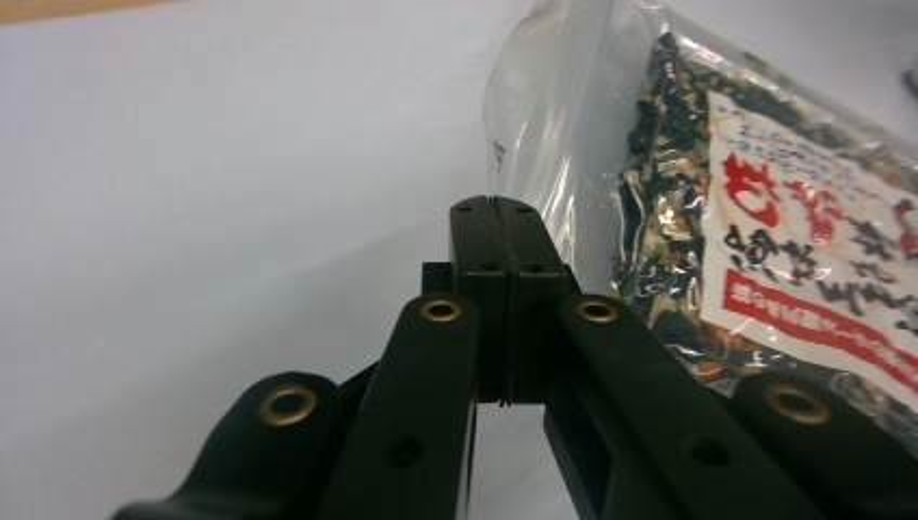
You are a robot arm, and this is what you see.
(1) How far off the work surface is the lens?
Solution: The camera is at 12.2 cm.
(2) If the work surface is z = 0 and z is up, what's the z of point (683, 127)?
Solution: Its height is 1.5 cm.
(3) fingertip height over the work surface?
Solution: I'd estimate 3.2 cm.
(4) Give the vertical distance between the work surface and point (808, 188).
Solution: It's 1.6 cm up.
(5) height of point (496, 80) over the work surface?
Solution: Its height is 0.0 cm.
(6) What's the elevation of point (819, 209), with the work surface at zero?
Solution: Its height is 1.6 cm.
